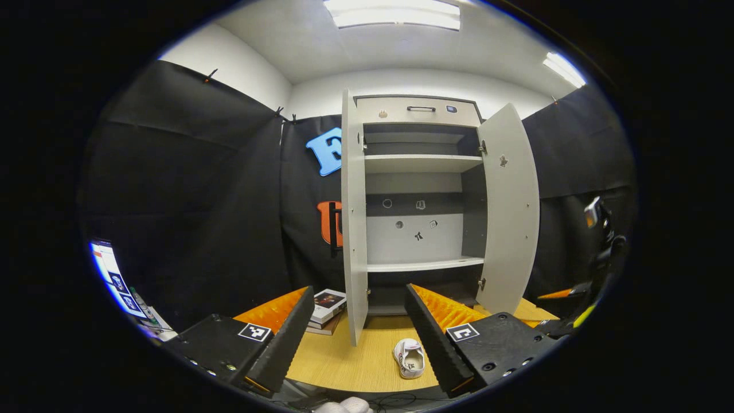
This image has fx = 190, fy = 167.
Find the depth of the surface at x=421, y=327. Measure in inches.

3.9

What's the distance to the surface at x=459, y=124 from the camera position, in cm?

54.1

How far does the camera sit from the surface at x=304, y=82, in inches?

57.5

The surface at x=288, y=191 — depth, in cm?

102.8

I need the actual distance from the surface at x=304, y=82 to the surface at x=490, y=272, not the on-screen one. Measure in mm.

2324

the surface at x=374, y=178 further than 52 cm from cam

Yes.

